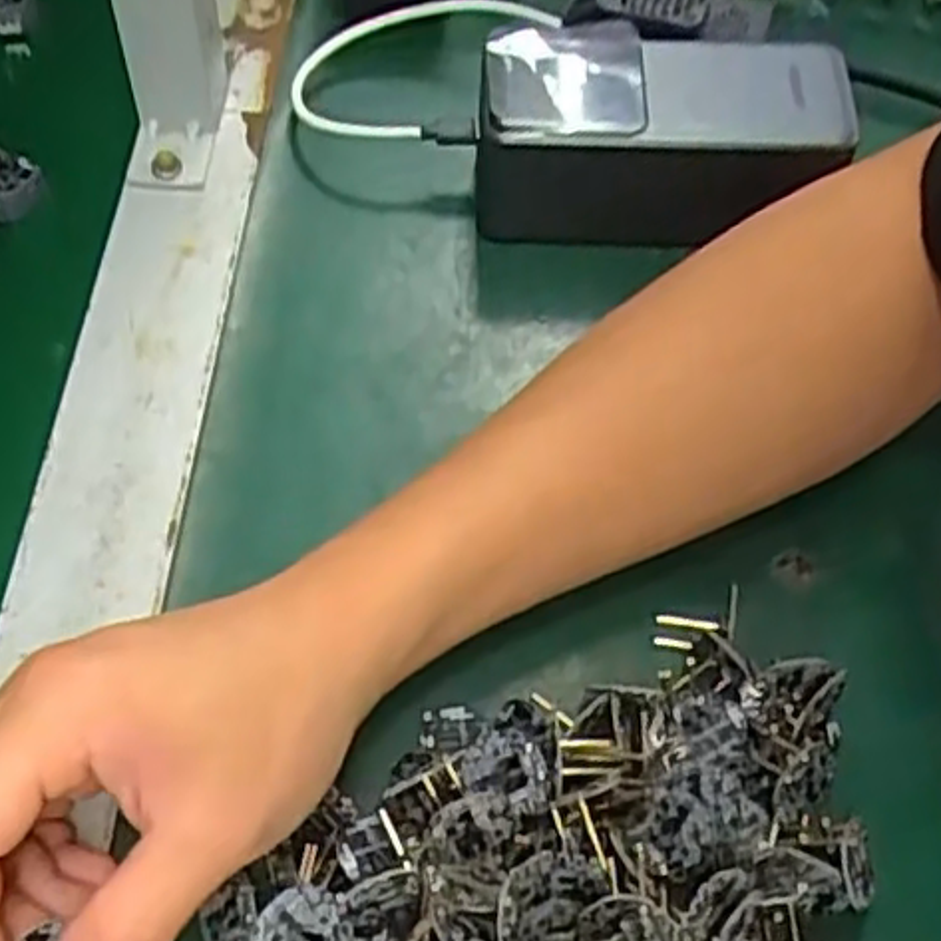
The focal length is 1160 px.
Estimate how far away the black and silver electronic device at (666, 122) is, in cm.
42.5
